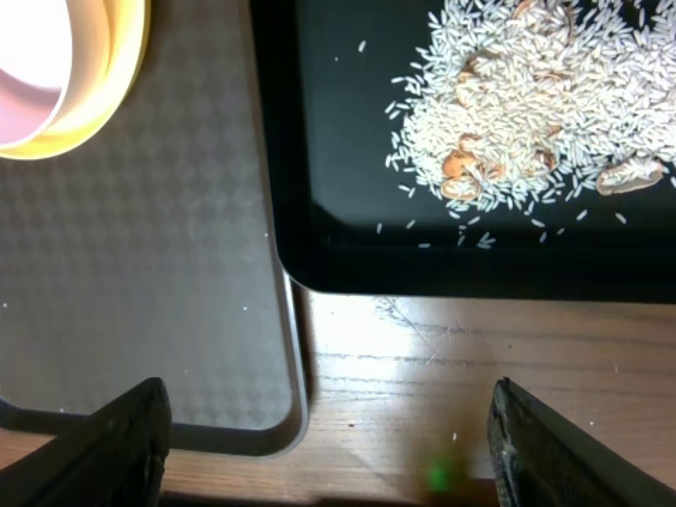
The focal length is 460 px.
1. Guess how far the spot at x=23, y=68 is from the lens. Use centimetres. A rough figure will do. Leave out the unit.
26
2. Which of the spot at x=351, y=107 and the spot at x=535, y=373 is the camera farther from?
spot at x=535, y=373
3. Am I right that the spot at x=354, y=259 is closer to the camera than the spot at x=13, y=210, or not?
Yes
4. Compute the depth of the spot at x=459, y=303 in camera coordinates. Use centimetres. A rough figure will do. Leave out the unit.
27
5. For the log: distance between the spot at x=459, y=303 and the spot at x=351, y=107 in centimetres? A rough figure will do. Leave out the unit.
13
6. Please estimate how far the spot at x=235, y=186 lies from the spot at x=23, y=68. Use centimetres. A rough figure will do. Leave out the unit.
14
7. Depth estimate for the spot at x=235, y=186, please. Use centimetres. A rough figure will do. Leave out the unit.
26
